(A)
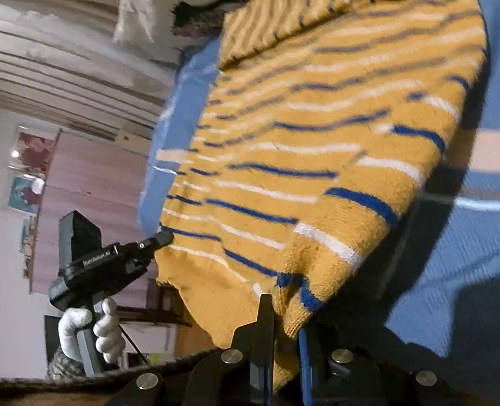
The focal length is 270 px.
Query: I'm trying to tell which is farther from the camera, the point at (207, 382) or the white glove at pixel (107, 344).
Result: white glove at pixel (107, 344)
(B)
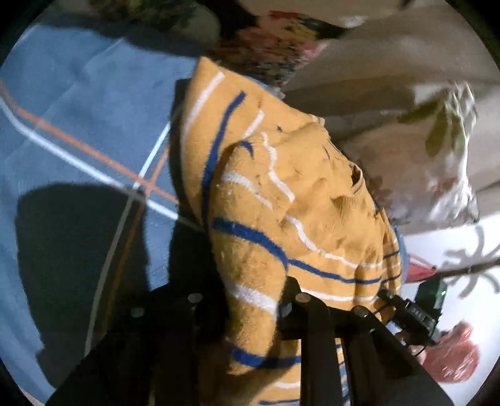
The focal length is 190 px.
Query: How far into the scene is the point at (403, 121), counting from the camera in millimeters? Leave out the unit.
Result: 171
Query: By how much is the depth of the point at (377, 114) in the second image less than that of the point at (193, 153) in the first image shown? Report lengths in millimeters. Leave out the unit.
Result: 186
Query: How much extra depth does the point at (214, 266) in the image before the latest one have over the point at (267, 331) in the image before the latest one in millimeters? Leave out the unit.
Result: 151
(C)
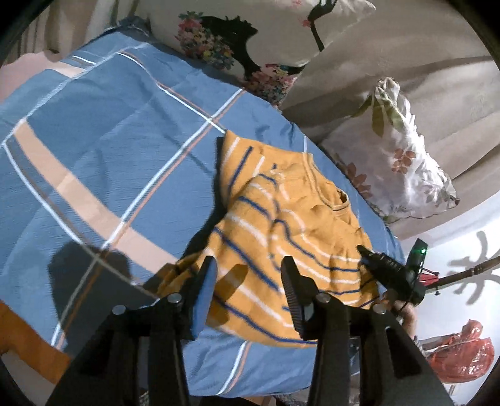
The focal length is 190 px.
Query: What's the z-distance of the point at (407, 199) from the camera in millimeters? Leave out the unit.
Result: 413
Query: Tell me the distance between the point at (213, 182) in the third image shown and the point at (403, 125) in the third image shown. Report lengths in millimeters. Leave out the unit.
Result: 394
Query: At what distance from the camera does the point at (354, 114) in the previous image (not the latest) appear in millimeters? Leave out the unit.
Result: 221
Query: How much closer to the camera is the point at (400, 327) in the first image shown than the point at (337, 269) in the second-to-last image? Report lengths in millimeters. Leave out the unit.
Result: 61
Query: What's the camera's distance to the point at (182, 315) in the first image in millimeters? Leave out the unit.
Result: 1729
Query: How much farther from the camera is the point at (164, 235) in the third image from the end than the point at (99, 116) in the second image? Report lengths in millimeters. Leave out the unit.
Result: 235
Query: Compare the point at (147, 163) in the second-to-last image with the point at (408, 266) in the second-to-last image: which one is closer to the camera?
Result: point at (147, 163) in the second-to-last image
